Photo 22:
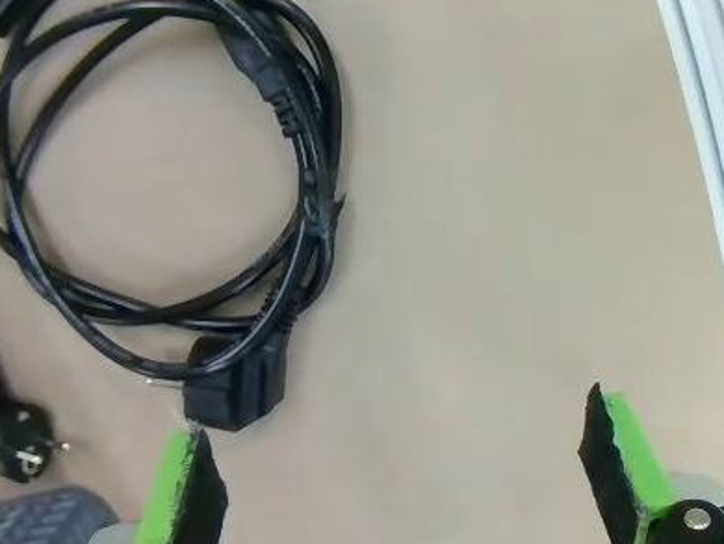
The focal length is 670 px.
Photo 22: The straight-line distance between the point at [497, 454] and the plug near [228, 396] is 12.2 cm.
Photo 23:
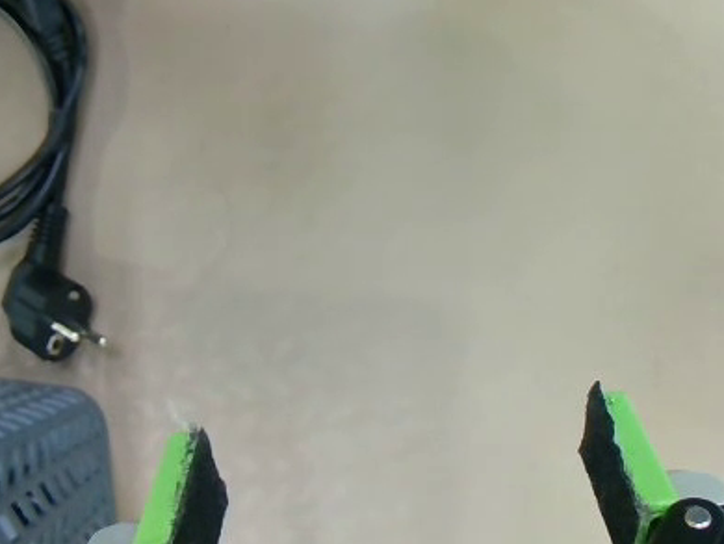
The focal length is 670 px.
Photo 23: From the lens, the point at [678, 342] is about 29.0 cm away.
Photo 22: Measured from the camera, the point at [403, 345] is 28.0 cm away.
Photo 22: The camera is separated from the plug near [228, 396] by 25.4 cm.
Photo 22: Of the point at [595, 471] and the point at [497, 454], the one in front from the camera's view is the point at [595, 471].
